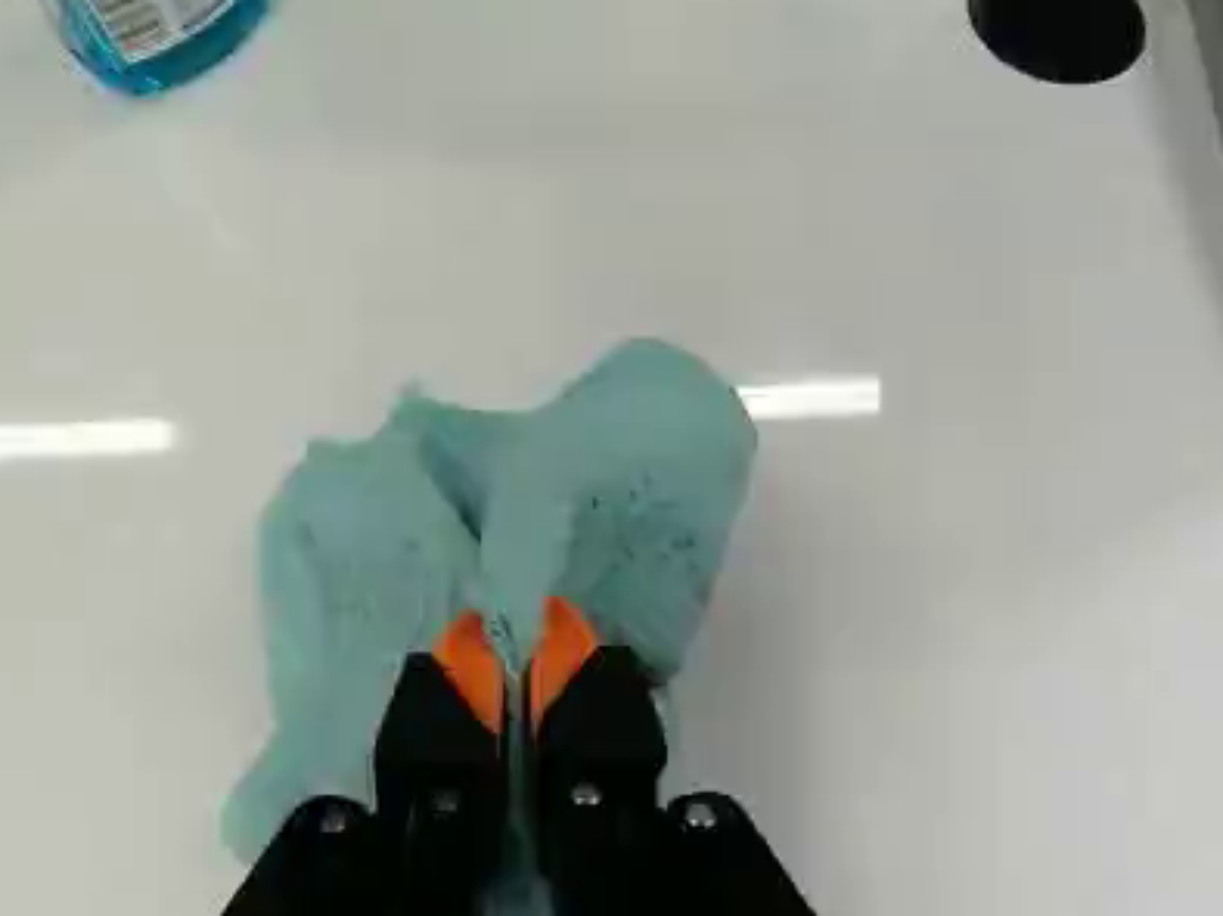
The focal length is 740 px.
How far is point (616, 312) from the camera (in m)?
0.337
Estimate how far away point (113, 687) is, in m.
0.298
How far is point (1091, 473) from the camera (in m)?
0.309
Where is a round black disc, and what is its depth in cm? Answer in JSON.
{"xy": [1056, 20], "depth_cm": 37.4}
